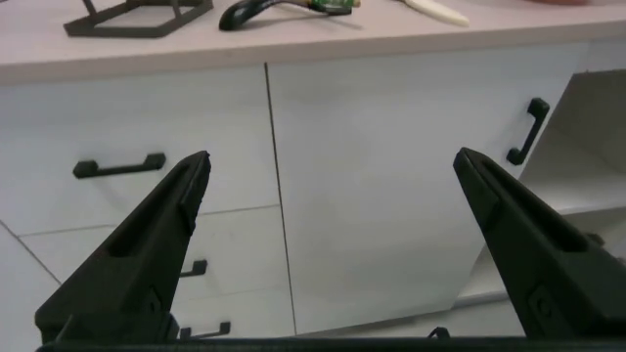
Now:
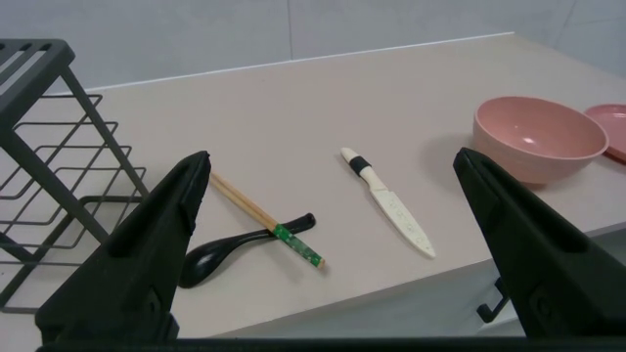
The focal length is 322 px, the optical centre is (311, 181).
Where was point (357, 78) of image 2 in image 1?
out of view
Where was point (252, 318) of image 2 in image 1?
[288, 41]
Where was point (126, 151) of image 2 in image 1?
out of view
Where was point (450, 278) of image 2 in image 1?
[480, 41]
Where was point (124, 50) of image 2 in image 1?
out of view
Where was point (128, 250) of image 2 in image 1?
on the gripper
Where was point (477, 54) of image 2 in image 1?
out of view
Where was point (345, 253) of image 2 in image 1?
[378, 24]
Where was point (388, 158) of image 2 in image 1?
out of view
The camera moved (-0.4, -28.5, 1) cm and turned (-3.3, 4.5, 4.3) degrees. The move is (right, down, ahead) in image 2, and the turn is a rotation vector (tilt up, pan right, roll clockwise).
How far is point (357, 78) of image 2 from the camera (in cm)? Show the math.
Same point in image 1: out of view, so can't triangulate
Depth by eye ≈ 68.4 cm
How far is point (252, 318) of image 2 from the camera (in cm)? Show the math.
Same point in image 1: (288, 41)
Lens distortion: small
With the camera's turn undone = (288, 41) rotated by (3.3, -4.5, -4.3) degrees = (250, 20)
Shift in y = 20 - 318 = -298 px
Pixels from centre = 20 - 181 = -161 px
Depth = (focal length · move down - pixels from centre · move ahead) / shift = (322 · (-28.5) - (-161) · 1) / (-298) = (-9177 - (-161)) / (-298) = -9016 / (-298) = 30.3 cm
